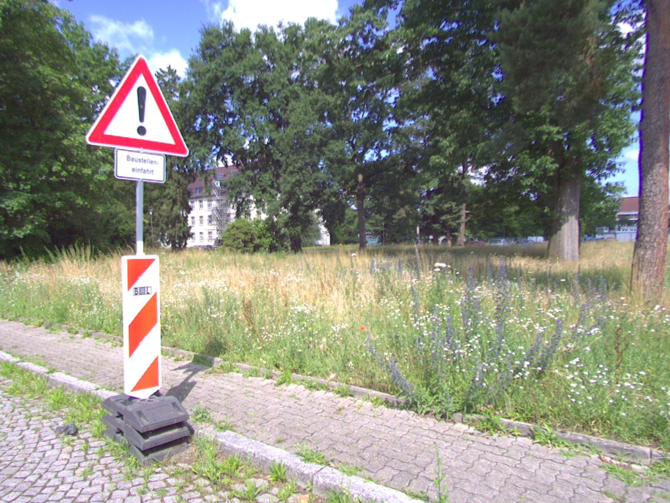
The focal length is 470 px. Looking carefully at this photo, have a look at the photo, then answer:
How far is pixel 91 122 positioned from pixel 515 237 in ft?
274

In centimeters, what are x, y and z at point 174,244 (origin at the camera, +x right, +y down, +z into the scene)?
(-2131, -84, 6109)

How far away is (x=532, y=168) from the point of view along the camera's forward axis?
2267 centimetres

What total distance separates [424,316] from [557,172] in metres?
19.8

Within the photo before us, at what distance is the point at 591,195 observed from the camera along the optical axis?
24655mm

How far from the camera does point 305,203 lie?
44.4 m

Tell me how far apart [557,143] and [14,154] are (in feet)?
82.9

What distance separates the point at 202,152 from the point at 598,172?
37702mm

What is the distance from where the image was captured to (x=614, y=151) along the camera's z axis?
75.9 feet

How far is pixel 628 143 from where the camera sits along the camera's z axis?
2375cm

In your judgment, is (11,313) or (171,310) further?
(11,313)

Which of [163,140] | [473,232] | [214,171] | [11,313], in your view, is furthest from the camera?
[473,232]

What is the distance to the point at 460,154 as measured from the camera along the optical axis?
80.0 feet

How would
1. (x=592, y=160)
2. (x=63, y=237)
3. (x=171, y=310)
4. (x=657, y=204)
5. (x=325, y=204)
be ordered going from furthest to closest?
1. (x=325, y=204)
2. (x=63, y=237)
3. (x=592, y=160)
4. (x=657, y=204)
5. (x=171, y=310)

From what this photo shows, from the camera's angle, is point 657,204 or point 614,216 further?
point 614,216

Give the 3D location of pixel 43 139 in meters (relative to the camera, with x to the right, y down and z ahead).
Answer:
(-12.42, -4.62, 18.95)

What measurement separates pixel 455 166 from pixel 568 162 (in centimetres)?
529

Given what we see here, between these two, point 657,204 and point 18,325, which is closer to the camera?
point 18,325

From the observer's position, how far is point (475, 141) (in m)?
27.0

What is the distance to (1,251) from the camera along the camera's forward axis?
17.9 metres

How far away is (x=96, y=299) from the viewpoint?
833 cm

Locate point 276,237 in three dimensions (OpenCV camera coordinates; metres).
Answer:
(-5.40, -1.24, 43.04)

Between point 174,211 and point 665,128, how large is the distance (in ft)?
183
